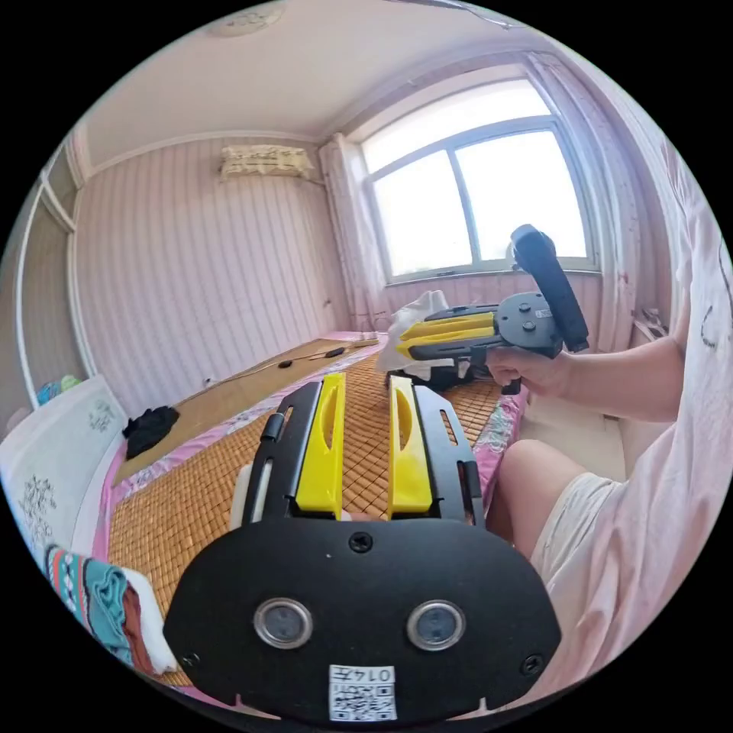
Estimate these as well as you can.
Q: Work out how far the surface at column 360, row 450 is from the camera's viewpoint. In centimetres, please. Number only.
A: 71.3
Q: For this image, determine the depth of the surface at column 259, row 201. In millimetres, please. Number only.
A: 2051
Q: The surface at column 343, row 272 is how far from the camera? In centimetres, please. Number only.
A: 306.1
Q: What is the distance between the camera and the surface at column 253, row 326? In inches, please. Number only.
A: 92.7
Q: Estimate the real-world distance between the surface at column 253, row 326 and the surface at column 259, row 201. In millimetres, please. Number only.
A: 1721
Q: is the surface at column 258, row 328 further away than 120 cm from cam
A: Yes
